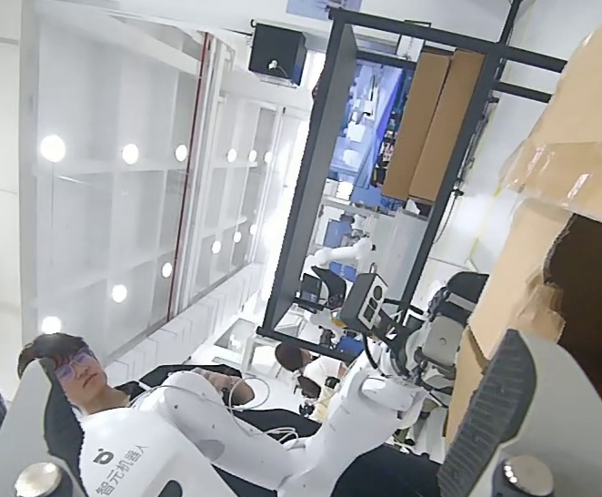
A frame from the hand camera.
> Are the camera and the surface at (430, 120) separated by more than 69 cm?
yes
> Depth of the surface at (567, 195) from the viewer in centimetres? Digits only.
23.6
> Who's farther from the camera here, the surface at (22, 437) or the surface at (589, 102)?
surface at (589, 102)
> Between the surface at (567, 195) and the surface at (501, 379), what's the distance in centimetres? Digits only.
18.7
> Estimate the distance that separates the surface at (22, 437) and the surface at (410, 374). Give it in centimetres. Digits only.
49.4
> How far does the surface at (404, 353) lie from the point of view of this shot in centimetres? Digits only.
52.0
